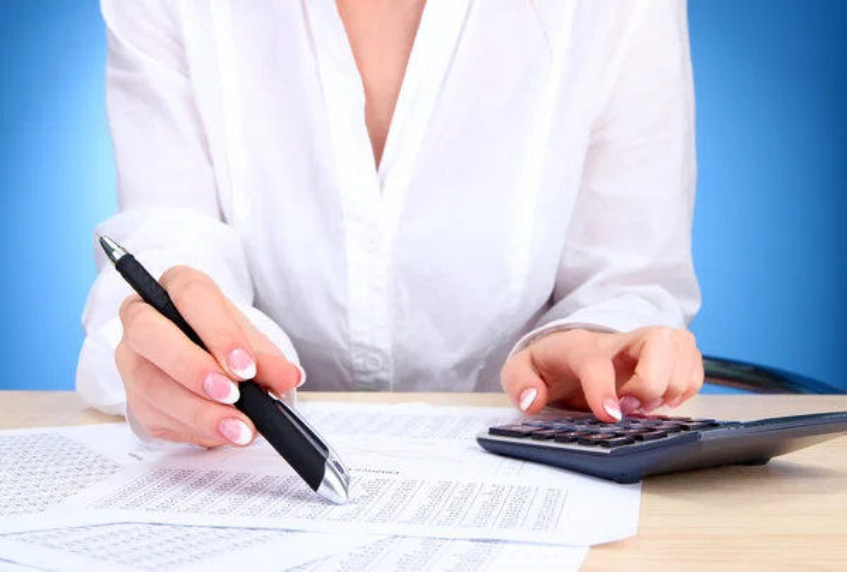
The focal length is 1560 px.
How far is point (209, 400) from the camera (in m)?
0.626
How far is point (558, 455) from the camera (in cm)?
61.8
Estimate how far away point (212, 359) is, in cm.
61.5
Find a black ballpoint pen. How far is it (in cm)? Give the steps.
Pixel: (253, 396)
Edges: (98, 235), (346, 500)
Size in the image = sqrt((346 - 98)^2 + (500 - 235)^2) = 363 px
Physical size: about 13.8 cm
Depth = focal length * physical size / size in the image = 1560 * 13.8 / 363 = 59.3 cm
